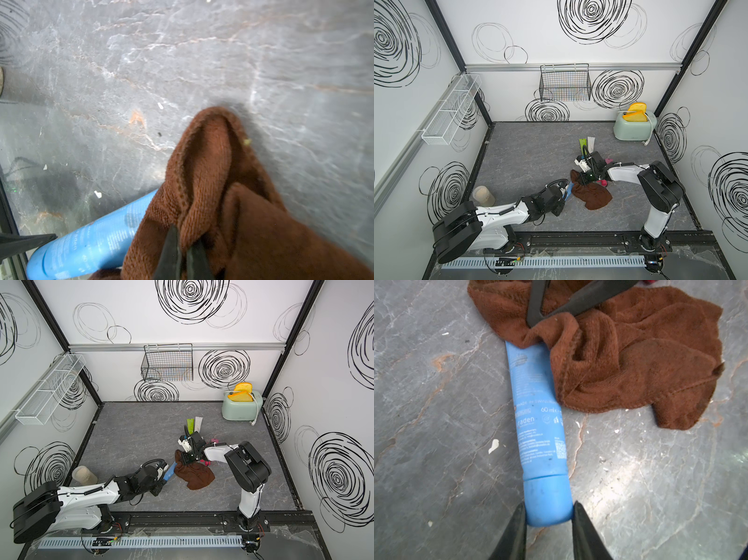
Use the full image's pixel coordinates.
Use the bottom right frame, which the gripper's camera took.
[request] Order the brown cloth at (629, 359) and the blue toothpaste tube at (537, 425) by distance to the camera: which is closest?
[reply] the blue toothpaste tube
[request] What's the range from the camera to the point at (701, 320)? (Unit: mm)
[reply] approximately 175 mm
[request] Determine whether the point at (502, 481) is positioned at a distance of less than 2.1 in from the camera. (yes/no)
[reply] no
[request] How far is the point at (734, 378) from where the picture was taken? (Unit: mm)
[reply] approximately 178 mm
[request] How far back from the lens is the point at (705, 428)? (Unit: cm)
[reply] approximately 15.9 cm
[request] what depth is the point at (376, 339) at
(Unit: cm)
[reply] approximately 12.2 cm
